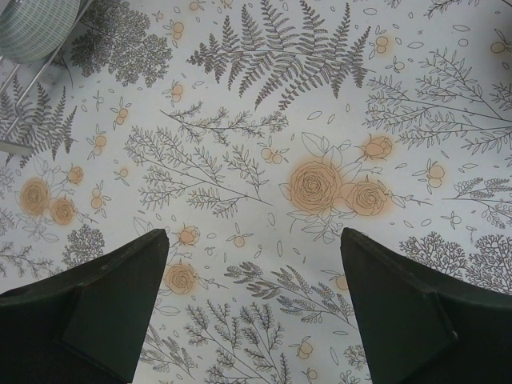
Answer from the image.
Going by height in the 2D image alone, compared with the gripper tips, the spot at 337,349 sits lower.
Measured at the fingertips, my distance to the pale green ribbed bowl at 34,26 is 27.2cm.
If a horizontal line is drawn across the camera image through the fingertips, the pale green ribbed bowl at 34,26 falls above it.
